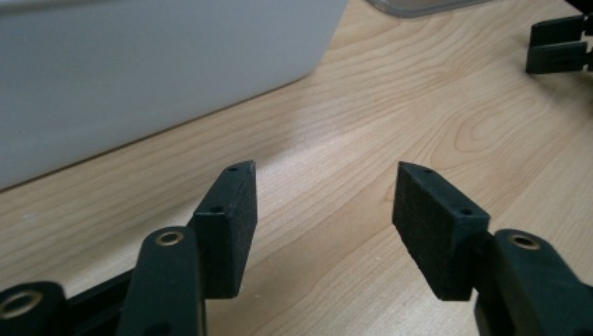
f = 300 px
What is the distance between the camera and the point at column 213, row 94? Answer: 0.149 m
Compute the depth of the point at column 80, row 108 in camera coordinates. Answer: 0.107 m
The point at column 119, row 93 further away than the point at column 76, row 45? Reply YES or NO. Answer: YES
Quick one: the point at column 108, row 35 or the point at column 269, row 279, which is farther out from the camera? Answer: the point at column 269, row 279
